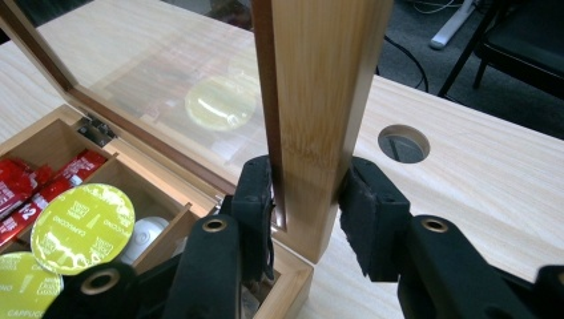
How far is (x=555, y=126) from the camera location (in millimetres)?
1149

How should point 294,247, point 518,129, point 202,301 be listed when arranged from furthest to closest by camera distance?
point 518,129 → point 294,247 → point 202,301

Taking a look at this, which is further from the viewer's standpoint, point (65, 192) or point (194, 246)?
point (65, 192)

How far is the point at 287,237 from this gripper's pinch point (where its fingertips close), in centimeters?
4.5

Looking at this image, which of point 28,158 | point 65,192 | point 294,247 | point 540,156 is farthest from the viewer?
point 540,156

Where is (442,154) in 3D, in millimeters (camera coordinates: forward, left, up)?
(280, -156, 4)

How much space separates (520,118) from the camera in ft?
3.864

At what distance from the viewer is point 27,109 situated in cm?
33.5

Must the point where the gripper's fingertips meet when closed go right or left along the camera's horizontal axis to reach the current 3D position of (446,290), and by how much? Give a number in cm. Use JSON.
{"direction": "right", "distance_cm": 2.0}

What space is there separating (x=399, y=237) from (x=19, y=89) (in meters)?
0.467

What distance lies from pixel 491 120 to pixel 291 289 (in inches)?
11.46

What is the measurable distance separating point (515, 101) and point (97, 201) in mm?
1562

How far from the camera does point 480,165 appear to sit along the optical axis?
0.889ft

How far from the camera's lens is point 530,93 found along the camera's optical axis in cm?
125.6

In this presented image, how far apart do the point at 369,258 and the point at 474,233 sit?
0.206 meters

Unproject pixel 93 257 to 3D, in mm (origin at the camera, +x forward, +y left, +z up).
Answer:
(159, 104, -55)

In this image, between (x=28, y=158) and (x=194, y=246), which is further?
(x=28, y=158)

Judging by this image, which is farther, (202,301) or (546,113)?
(546,113)

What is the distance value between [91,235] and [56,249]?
1.8 cm

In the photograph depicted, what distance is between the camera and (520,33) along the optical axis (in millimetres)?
763

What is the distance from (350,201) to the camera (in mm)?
90

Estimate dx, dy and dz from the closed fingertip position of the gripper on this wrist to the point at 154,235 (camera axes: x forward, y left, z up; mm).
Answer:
(82, 94, -45)

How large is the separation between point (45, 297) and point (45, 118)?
13.6 centimetres

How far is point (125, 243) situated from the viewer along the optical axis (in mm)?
166

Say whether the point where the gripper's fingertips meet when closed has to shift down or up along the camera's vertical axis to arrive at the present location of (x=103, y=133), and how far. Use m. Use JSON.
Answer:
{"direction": "up", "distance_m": 0.025}

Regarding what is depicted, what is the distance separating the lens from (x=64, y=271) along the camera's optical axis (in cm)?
15.4

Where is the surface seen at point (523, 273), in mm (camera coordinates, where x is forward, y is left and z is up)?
(213, -180, -85)
